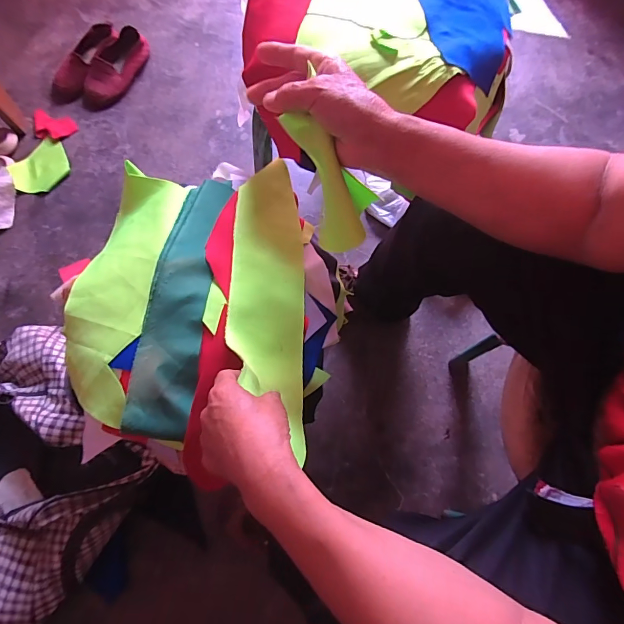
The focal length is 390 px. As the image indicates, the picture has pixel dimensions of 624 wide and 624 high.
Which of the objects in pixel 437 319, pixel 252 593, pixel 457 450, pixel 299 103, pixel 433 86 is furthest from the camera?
pixel 437 319

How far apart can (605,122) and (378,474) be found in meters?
1.018

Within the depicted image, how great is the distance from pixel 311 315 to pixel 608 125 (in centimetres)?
100.6

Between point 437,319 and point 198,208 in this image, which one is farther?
point 437,319

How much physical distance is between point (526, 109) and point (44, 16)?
1291 mm

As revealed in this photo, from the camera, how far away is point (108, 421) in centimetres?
43.1

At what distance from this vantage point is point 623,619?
10.95 inches

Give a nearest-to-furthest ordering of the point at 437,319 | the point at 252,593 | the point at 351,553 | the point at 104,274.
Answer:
1. the point at 351,553
2. the point at 104,274
3. the point at 252,593
4. the point at 437,319

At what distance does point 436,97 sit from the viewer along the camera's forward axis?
414 mm

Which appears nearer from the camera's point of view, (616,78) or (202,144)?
(202,144)

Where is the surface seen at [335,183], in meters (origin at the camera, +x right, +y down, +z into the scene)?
(0.021, -0.119, 0.360)

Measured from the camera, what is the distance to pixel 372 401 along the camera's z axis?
74.7 centimetres

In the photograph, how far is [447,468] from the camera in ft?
2.329

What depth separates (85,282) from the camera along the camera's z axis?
47.2 centimetres

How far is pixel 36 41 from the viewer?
1004 mm

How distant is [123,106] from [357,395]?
2.896ft

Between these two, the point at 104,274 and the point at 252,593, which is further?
the point at 252,593

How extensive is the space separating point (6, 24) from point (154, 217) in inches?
38.89

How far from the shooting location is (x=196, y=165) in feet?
2.982

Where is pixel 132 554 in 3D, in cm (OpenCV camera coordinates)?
(-29.3, 39.7, 63.9)

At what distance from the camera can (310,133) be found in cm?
34.1

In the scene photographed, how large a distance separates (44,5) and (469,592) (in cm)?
153.0

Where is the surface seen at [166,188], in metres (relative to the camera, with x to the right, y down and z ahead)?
(-0.192, -0.163, 0.514)
